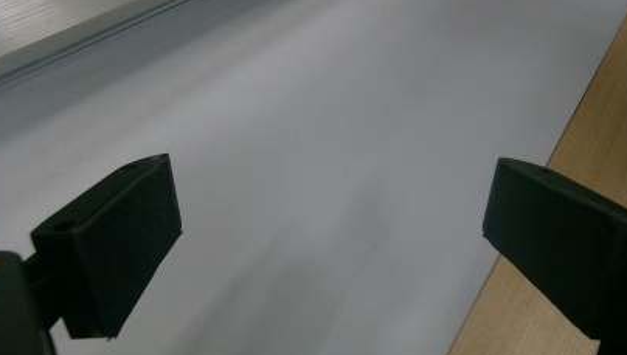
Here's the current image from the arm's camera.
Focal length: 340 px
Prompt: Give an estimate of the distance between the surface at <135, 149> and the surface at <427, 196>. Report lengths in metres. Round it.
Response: about 0.15 metres

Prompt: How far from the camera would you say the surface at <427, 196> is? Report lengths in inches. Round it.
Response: about 7 inches

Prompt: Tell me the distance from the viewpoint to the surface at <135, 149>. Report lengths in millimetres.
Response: about 166 millimetres

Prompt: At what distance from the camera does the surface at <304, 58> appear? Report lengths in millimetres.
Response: about 217 millimetres

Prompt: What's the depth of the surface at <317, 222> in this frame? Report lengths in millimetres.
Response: about 153 millimetres

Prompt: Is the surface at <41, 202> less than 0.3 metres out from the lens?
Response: yes

